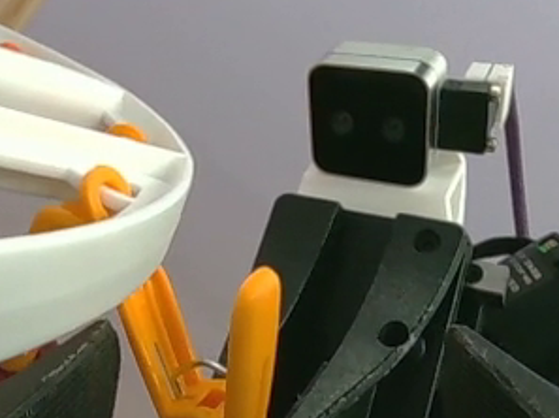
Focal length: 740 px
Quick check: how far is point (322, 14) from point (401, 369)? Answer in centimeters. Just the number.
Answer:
49.5
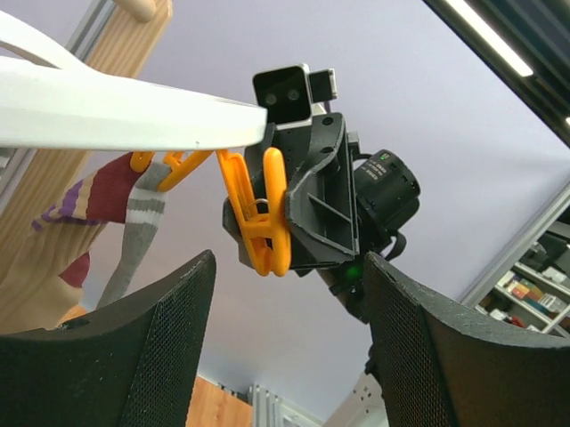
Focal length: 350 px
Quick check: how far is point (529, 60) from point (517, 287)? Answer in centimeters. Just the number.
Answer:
269.8
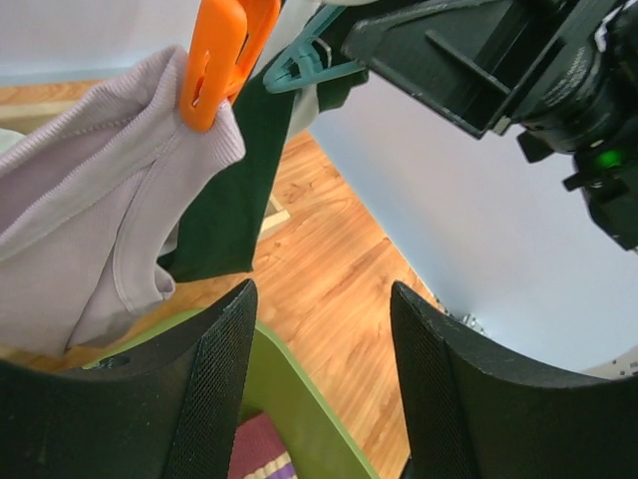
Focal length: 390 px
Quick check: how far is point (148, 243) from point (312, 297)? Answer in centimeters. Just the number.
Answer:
39.8
